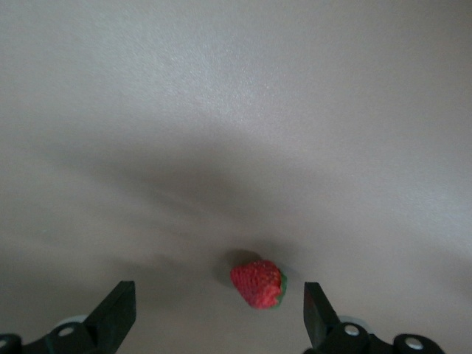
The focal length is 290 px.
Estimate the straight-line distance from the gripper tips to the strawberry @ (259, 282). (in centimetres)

The fingertips are 3.4 centimetres from the strawberry @ (259, 282).

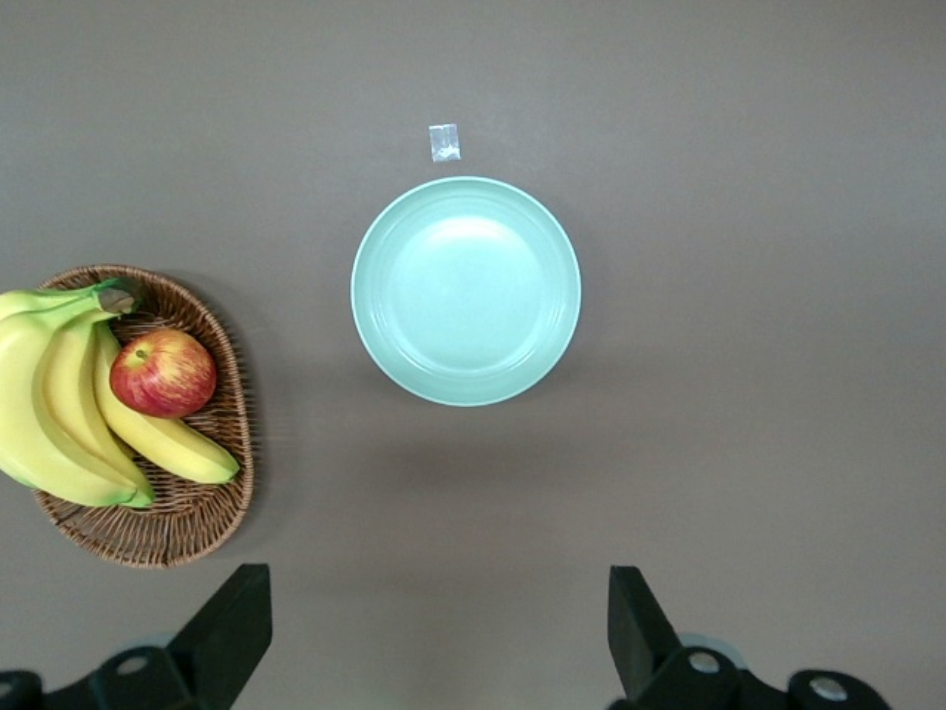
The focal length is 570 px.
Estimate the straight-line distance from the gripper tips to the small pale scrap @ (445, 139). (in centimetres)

The fingertips are 41.4 centimetres from the small pale scrap @ (445, 139).

